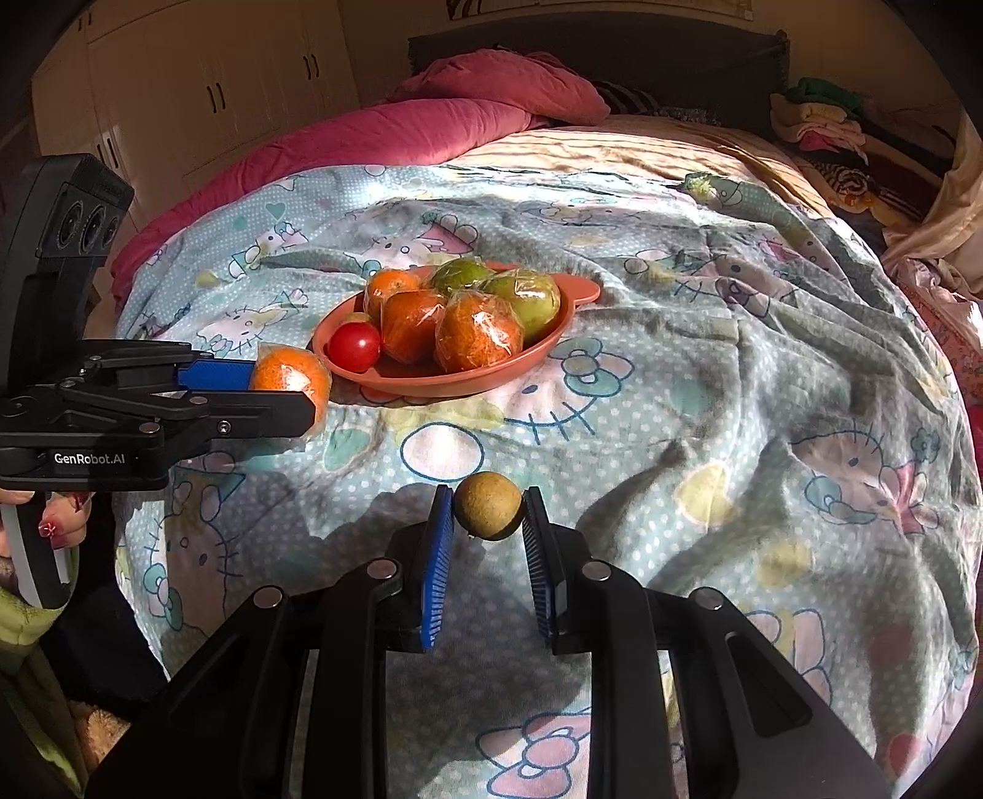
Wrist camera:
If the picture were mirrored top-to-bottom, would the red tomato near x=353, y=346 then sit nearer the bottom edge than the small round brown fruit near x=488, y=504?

Yes

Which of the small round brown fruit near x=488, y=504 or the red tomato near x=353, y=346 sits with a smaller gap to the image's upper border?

The red tomato

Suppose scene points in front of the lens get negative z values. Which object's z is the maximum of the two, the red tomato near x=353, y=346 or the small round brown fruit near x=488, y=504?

The small round brown fruit

